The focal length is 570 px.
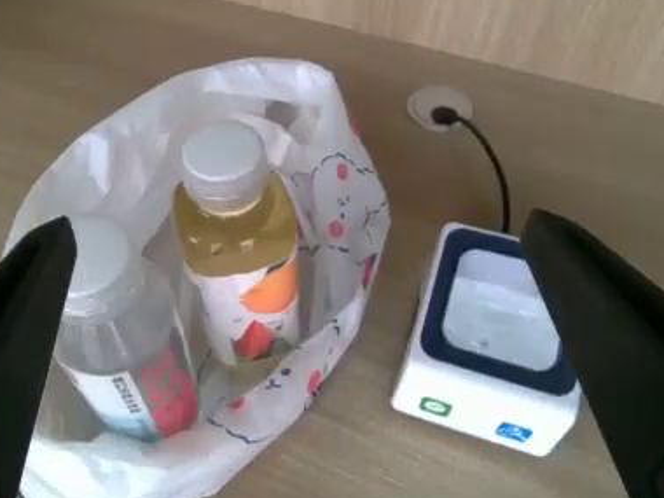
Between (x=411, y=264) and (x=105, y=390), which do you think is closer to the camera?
(x=105, y=390)

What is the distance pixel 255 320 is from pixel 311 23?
0.404m

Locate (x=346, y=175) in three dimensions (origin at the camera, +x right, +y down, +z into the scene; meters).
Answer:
(0.008, -0.051, 0.396)

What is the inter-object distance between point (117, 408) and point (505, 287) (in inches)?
9.10

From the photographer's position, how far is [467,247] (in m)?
0.361

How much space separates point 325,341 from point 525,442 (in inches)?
5.13

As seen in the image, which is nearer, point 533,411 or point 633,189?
point 533,411

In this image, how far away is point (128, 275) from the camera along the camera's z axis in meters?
0.223

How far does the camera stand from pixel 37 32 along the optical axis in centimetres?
60.5

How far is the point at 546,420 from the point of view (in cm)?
32.1

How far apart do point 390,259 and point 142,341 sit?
0.239 metres

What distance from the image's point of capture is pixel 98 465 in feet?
0.807

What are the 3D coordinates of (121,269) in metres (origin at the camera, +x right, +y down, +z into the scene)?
(-0.086, 0.008, 0.220)

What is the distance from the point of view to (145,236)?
1.349ft

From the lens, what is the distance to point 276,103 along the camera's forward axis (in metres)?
0.449

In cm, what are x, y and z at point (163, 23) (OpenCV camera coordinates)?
(-19.4, -25.8, 62.3)

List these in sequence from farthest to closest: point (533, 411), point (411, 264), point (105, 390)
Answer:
point (411, 264) → point (533, 411) → point (105, 390)

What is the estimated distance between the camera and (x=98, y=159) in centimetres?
37.8

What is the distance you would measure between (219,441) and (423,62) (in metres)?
0.448

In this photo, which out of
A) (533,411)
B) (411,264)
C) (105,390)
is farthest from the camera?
(411,264)

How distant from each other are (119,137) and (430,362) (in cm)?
25.6

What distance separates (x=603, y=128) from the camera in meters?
0.539

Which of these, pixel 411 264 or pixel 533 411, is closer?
pixel 533 411
